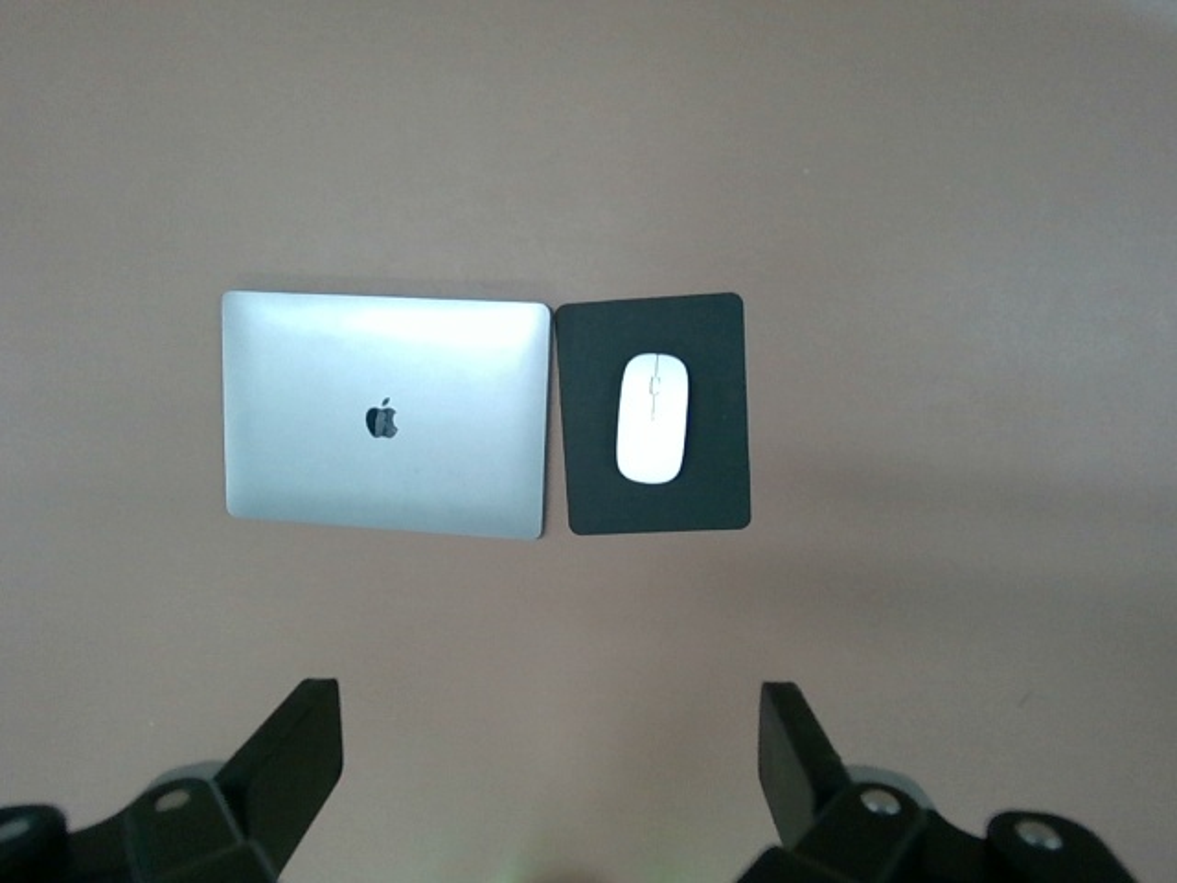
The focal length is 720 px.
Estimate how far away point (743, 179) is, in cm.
60.4
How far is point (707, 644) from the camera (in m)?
0.66
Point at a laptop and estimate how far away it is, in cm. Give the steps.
Pixel: (381, 412)
Edge pixels: (226, 407), (545, 421)
Span in pixels = sqrt((545 - 226)**2 + (421 - 407)**2) = 319 px
Real span ~ 30.4 cm
Depth = focal length * real span / span in pixels = 720 * 30.4 / 319 = 68.6 cm
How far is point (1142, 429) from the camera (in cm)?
60.0
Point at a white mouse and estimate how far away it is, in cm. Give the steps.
Pixel: (655, 387)
Edge pixels: (648, 483), (656, 354)
Span in pixels = sqrt((656 - 648)**2 + (483 - 354)**2) = 129 px
Real span ~ 11.3 cm
Depth = focal length * real span / span in pixels = 720 * 11.3 / 129 = 63.1 cm
